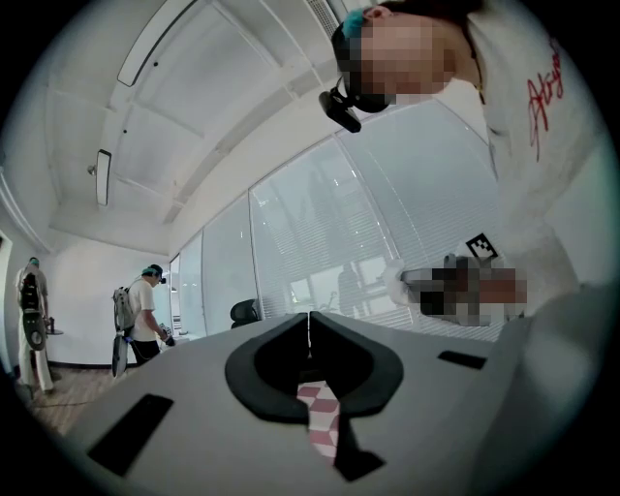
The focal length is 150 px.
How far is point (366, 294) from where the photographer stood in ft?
2.760

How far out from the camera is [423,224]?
2.485 feet

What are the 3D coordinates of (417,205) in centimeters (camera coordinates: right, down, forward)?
(68.6, -25.2, 79.3)

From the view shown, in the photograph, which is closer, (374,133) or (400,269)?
(400,269)

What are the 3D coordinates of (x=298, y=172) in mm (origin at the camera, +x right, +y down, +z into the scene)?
(-98, -682, 1289)

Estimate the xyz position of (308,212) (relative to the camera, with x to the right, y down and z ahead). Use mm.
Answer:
(-6, -263, 1152)

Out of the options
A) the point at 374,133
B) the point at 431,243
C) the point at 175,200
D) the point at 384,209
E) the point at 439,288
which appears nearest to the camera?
the point at 439,288

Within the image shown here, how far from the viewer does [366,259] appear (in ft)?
2.906

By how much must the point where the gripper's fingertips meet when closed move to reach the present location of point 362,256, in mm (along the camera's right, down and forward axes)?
(333, 16, 790)

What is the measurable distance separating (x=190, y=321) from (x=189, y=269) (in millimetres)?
826

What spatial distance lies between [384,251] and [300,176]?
958 millimetres

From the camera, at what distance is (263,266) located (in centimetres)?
125.9

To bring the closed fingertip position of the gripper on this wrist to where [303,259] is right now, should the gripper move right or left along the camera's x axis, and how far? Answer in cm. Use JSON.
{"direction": "left", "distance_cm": 5.0}

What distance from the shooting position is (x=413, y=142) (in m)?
0.852

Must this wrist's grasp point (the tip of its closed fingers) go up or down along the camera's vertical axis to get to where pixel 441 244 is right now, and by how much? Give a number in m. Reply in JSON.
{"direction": "up", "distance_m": 0.058}

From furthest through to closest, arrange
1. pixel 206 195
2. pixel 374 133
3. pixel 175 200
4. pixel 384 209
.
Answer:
pixel 175 200
pixel 206 195
pixel 374 133
pixel 384 209

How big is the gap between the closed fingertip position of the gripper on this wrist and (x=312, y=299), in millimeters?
949

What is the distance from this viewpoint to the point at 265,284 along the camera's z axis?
121.0 centimetres

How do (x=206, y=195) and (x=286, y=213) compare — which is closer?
(x=286, y=213)

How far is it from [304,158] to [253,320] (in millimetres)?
1509

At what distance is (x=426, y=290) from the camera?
0.697 feet

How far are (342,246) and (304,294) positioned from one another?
437 millimetres

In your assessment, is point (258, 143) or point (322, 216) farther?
point (258, 143)

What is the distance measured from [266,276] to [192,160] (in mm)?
2428

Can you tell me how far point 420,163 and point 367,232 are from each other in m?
0.654

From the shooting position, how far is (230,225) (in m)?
1.620

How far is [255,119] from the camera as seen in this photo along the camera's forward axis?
1706mm
